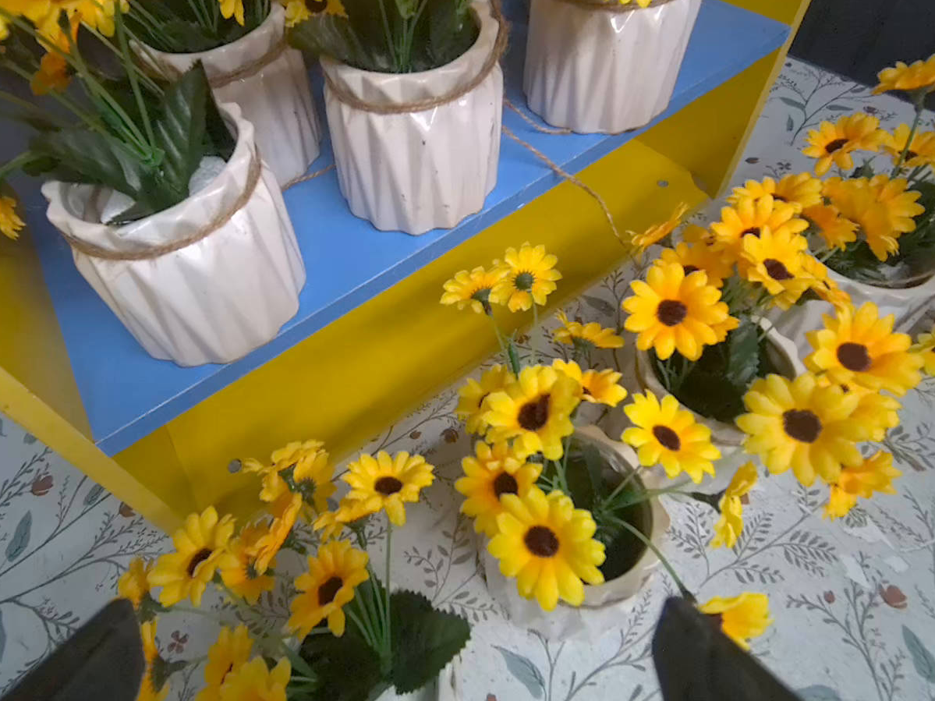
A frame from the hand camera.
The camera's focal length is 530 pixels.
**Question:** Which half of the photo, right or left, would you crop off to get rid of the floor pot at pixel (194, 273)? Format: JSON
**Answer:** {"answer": "left"}

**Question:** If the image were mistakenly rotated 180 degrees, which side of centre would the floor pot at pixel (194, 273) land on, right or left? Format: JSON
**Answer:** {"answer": "right"}

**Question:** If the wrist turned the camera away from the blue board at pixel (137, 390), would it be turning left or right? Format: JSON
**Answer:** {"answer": "right"}

